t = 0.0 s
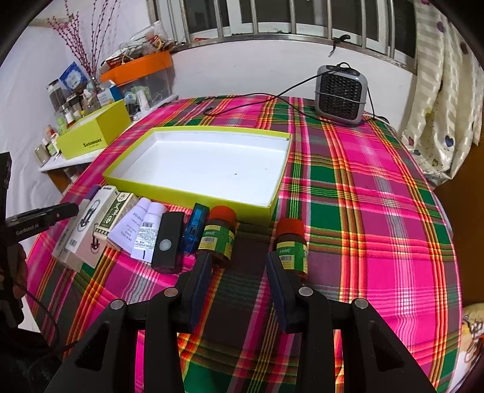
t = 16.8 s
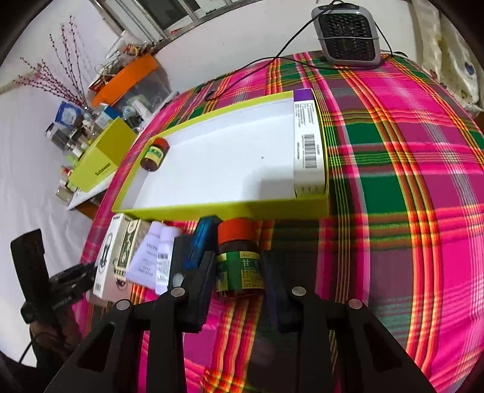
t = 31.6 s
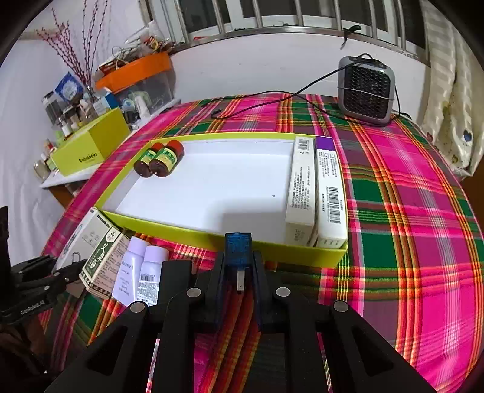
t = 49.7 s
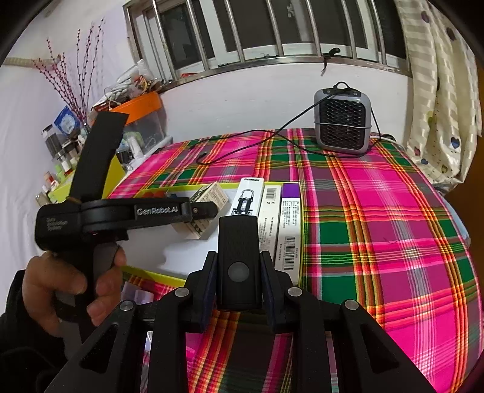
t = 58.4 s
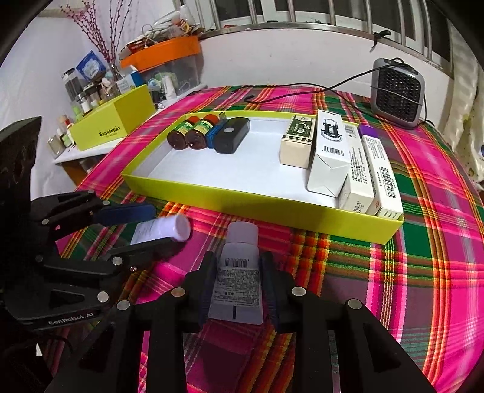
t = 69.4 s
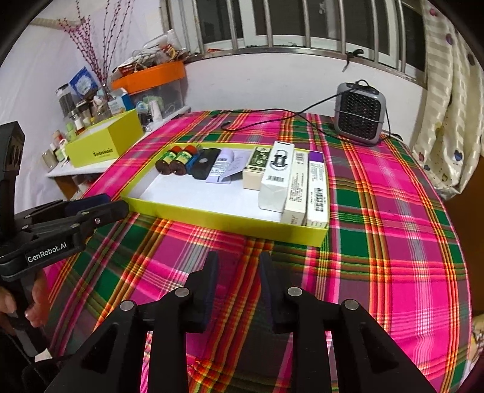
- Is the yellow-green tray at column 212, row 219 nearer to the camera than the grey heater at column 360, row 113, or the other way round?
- The yellow-green tray.
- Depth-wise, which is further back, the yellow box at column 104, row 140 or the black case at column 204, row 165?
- The yellow box.
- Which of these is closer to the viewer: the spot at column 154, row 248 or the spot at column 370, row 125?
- The spot at column 154, row 248.
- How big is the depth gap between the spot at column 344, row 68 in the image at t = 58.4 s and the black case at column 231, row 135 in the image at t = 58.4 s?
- 0.231 m.
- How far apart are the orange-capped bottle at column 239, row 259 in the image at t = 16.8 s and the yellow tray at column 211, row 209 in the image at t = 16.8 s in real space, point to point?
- 0.057 m.
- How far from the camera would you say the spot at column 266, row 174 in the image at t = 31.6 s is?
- 0.214 m.
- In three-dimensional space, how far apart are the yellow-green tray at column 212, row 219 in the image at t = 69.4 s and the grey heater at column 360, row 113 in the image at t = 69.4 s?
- 0.375 m.
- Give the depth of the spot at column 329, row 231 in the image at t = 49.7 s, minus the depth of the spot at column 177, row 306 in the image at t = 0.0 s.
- 0.138 m.
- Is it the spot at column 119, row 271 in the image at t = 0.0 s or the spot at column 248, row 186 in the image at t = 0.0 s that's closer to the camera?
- The spot at column 119, row 271 in the image at t = 0.0 s.
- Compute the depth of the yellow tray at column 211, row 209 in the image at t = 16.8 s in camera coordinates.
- 0.151 m.
